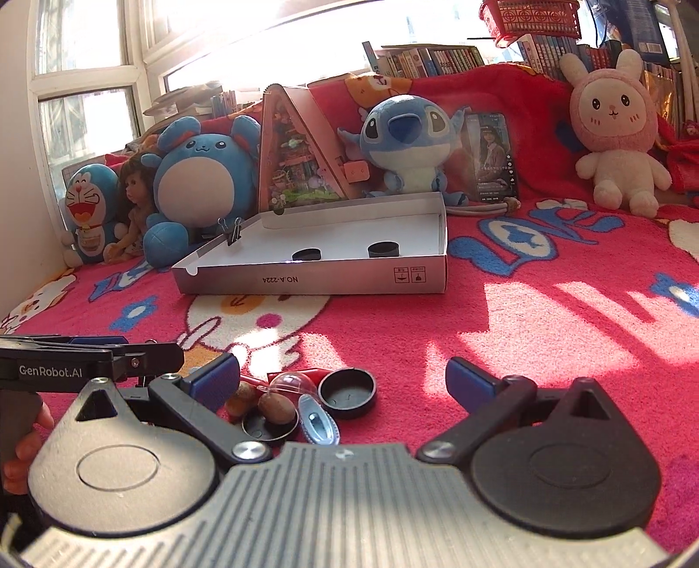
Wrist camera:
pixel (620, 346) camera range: 16 cm
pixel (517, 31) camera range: 42 cm
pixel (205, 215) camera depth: 53 cm
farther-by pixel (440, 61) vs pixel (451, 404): 36 cm
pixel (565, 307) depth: 21 cm
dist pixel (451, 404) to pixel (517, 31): 66 cm
